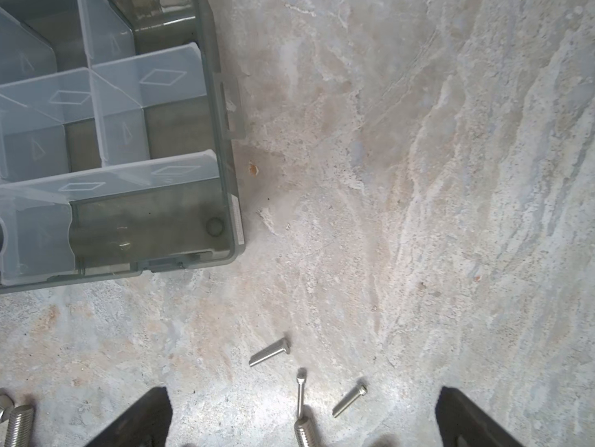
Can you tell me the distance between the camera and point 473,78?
221mm

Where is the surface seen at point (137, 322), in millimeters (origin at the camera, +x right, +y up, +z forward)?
(-141, -83, 239)

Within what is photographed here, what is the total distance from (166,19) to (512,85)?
0.936ft

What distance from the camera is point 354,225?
8.83 inches

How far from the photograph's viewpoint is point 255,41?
24.0 cm

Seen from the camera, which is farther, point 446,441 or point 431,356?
point 431,356

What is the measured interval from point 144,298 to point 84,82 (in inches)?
6.27

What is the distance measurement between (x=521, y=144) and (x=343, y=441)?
0.264m

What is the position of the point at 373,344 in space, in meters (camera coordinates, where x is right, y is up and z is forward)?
(0.063, -0.094, 0.218)

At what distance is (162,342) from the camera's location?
0.773ft

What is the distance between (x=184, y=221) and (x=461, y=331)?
0.245 metres

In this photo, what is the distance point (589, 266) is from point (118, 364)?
0.397 meters

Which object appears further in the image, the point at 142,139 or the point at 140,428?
the point at 142,139

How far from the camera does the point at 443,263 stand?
8.50 inches

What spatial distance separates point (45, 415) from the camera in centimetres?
24.4

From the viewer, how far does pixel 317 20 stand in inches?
9.28

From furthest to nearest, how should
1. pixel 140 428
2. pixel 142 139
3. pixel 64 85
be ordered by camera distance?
1. pixel 142 139
2. pixel 64 85
3. pixel 140 428

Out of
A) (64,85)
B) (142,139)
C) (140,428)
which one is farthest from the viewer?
(142,139)

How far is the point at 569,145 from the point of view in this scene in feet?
0.695

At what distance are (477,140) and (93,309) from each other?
1.155ft

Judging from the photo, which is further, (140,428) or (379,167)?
(379,167)

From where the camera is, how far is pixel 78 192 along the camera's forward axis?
226 mm

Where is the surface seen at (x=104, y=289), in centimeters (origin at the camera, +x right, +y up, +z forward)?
(-17.2, -5.6, 24.4)
